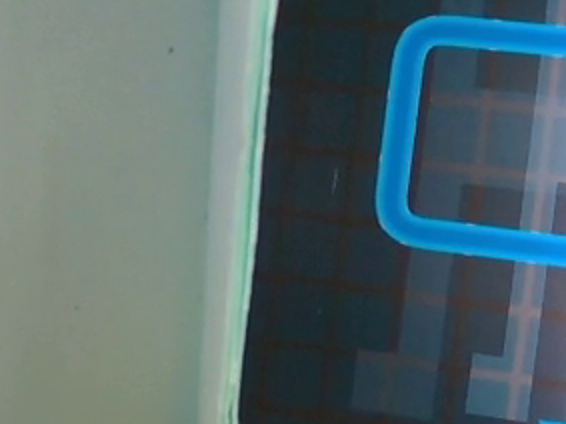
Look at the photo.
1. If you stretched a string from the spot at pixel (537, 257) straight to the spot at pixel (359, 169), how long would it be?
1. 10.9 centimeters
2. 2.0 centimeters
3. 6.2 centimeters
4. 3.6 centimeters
1. 10.9 centimeters
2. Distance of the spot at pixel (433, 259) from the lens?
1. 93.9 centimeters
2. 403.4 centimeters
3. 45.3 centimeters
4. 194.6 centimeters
3. 45.3 centimeters
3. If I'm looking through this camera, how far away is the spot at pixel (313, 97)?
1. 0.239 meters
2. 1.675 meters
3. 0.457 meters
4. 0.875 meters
3. 0.457 meters
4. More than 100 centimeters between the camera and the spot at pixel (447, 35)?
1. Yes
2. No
2. No
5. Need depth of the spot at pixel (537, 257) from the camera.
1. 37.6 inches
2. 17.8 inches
2. 17.8 inches
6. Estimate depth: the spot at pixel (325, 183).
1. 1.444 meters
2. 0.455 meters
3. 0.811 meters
2. 0.455 meters
